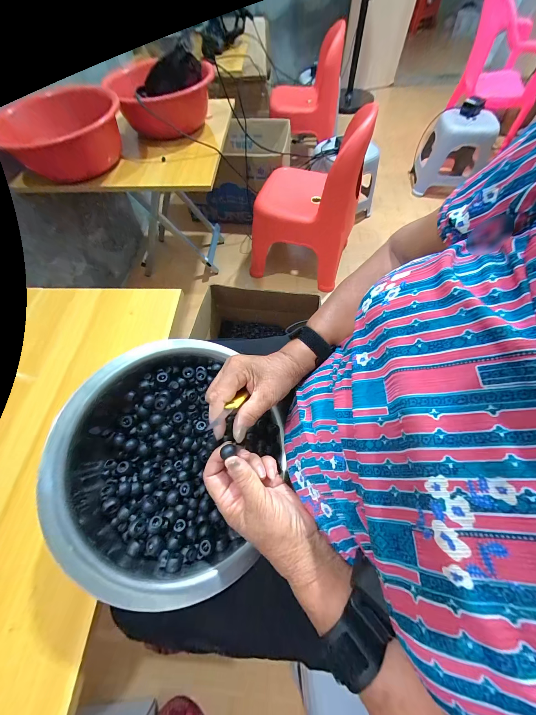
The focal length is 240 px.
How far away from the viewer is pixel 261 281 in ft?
3.803

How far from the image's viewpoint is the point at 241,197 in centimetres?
121.3

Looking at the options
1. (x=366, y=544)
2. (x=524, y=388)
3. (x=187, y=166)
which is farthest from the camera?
(x=187, y=166)

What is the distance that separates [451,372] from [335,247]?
106.3 cm

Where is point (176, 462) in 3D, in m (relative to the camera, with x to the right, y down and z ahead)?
(-0.127, 0.146, 0.335)

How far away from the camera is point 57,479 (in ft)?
0.793

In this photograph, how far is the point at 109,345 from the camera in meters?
0.527

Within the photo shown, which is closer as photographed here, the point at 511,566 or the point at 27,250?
the point at 511,566

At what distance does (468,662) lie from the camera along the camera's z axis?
114 mm

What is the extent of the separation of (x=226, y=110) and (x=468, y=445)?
3.878 feet

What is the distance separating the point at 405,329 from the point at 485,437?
0.081 meters

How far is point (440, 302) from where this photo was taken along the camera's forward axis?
167 mm

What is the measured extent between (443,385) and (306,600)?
0.697 ft

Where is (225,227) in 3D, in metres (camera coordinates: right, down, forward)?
(-0.230, -0.704, 1.300)

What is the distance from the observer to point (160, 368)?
1.124 ft

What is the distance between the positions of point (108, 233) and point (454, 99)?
2011 mm

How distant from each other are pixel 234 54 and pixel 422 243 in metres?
1.525

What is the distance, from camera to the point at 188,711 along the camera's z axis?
1.845ft

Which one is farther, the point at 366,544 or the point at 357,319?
the point at 357,319

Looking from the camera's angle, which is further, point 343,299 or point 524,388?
point 343,299

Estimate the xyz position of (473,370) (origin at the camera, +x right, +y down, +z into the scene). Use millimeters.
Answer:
(122, 8, 144)

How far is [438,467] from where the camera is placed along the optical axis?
5.47 inches

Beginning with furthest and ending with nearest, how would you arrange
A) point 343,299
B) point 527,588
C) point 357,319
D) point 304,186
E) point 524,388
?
point 304,186
point 343,299
point 357,319
point 524,388
point 527,588
